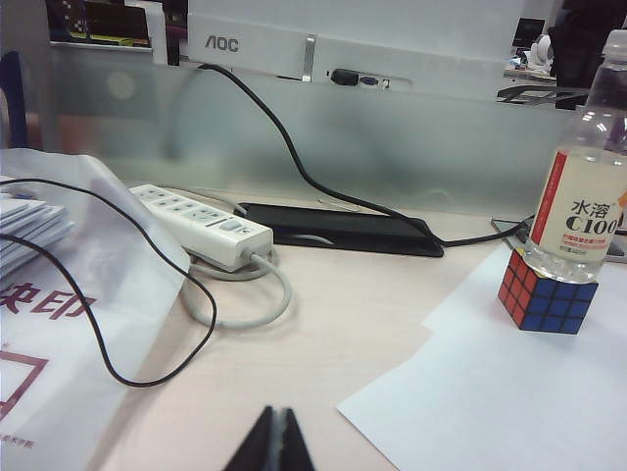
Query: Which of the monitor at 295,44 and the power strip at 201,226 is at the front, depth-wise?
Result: The power strip.
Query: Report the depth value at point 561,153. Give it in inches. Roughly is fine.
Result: 15 inches.
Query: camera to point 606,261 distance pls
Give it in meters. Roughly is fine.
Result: 0.58 meters.
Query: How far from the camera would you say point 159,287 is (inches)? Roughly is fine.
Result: 14 inches.
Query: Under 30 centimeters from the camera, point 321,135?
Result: No.
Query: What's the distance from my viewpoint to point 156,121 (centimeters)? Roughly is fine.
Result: 59 centimeters.
